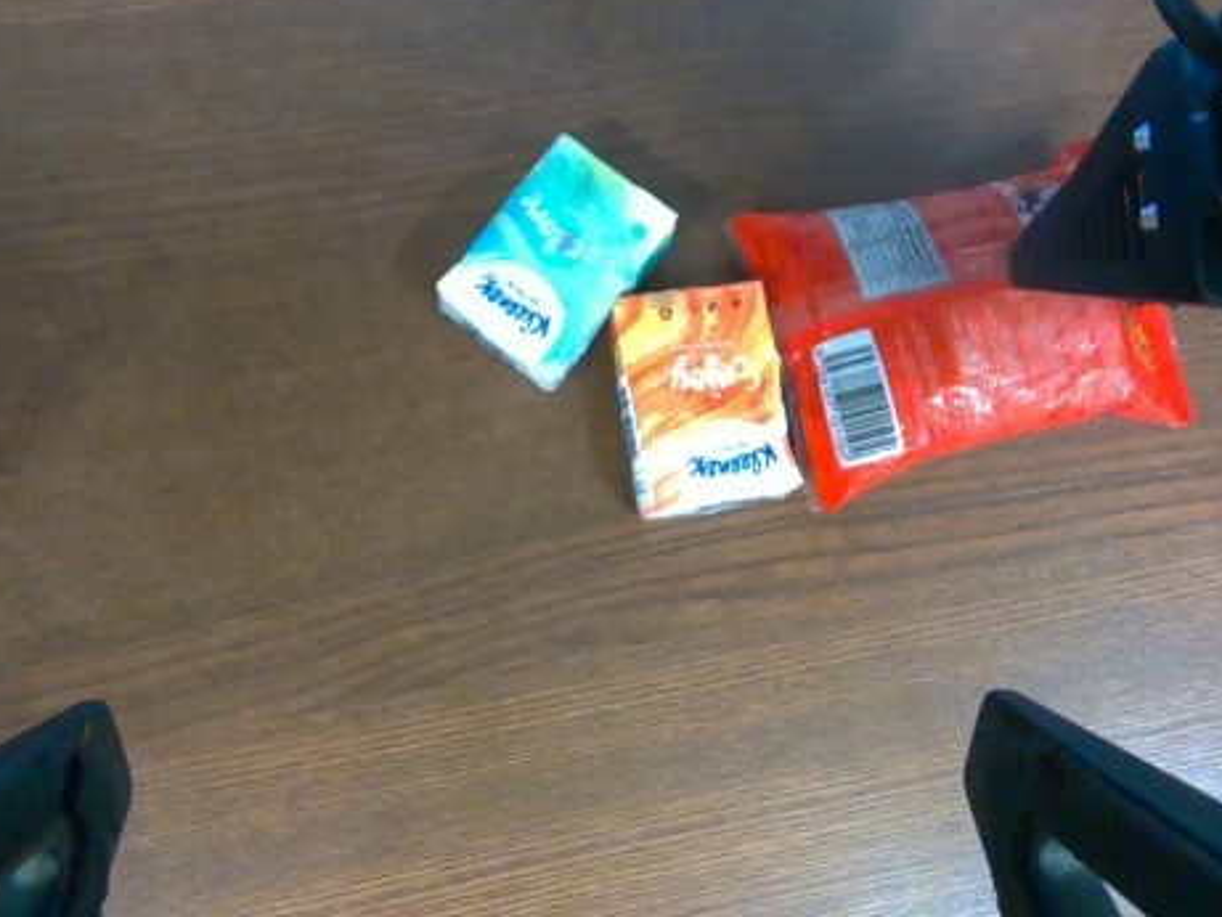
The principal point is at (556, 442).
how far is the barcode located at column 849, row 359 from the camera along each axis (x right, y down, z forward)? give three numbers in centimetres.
[10.0, -2.8, 29.1]
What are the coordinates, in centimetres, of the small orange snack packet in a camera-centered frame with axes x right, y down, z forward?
[4.8, -3.3, 29.2]
